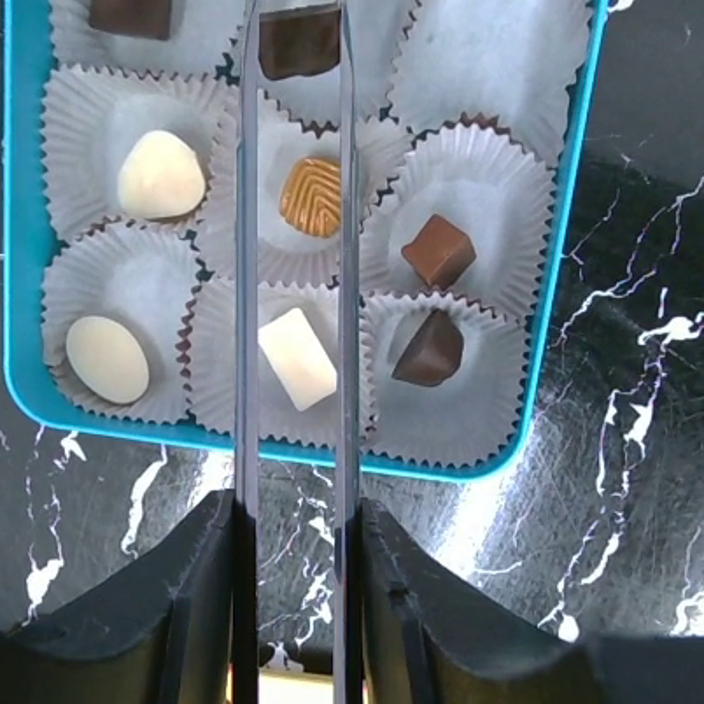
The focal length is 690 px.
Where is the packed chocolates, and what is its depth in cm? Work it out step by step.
Location: (438, 251)
Endpoints: (418, 275), (460, 230)
Apparent span = sqrt((460 - 418)**2 + (275 - 230)**2) = 62 px
Real span ~ 2.0 cm
Depth = focal length * real span / apparent span = 690 * 2.0 / 62 = 22.3 cm
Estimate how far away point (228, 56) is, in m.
0.238
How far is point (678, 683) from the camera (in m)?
0.033
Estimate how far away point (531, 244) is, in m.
0.237
